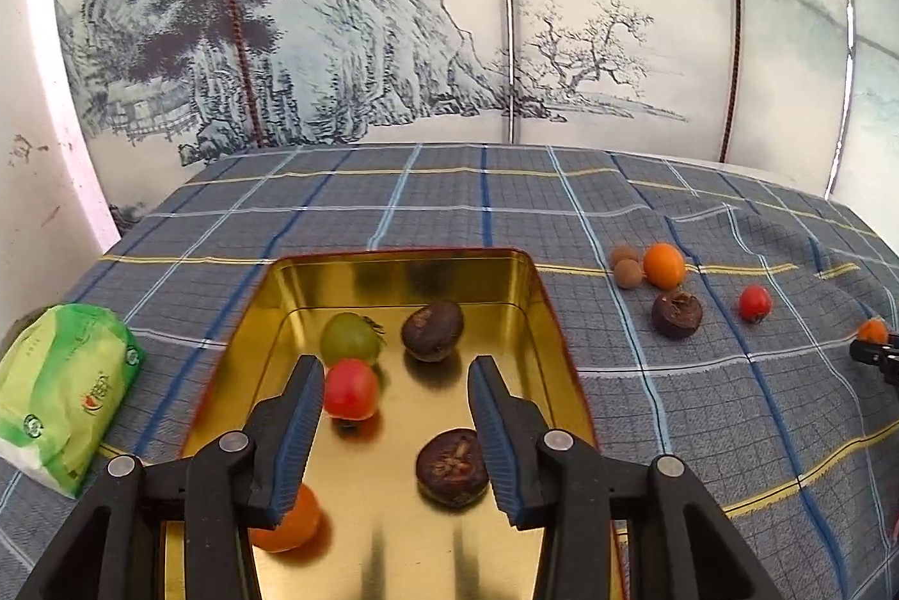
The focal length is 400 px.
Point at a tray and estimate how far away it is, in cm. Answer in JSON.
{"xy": [398, 576], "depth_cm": 13.7}
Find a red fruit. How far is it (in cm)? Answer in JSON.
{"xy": [352, 383], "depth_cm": 19.9}
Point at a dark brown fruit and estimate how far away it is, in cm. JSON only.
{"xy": [451, 463], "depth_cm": 16.3}
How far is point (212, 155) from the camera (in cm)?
75.3
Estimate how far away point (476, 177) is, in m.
0.487
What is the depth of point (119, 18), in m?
0.551
